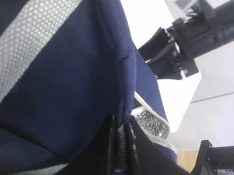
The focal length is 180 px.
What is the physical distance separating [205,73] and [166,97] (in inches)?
17.30

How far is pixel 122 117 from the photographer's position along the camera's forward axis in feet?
0.328

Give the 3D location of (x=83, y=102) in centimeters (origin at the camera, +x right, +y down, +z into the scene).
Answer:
(-2.2, 1.4, 12.0)

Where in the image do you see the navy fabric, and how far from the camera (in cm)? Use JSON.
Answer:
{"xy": [122, 142], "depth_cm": 9.5}

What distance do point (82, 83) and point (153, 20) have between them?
595 millimetres

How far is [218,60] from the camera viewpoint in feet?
2.626

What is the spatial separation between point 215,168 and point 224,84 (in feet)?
1.403

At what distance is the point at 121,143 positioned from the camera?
94 millimetres

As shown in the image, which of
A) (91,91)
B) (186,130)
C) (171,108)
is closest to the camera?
(91,91)

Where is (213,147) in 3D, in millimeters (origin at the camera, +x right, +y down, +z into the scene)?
(333, 229, 631)

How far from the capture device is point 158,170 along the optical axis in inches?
2.45

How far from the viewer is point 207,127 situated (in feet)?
3.326

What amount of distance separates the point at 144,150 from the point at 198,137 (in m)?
1.152

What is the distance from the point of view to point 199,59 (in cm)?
83.5

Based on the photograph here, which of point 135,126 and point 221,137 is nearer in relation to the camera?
point 135,126

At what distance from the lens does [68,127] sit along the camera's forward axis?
0.420 ft

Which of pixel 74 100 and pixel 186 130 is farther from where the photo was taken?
pixel 186 130

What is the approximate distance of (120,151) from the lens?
0.305 feet
